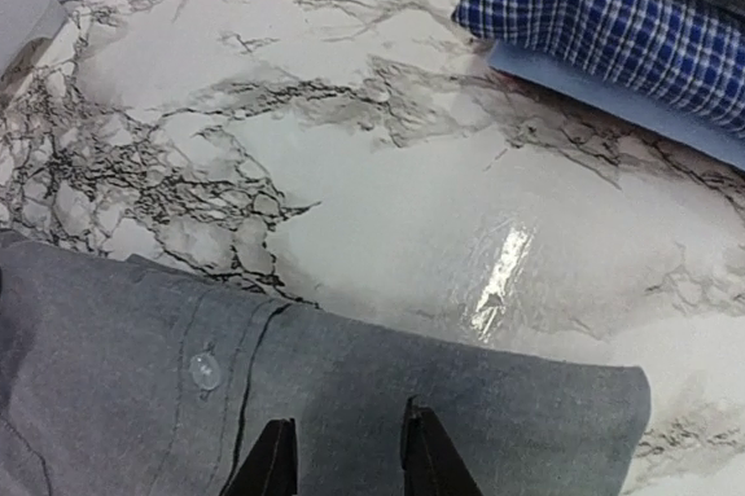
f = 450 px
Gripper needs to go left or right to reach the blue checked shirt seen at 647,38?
Should be right.
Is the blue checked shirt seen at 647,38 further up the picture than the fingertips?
Yes.
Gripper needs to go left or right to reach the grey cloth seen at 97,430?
Should be left.
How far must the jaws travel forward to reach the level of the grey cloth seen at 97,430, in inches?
Still 1 inch.
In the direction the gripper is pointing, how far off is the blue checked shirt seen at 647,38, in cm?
4 centimeters from the fingertips.
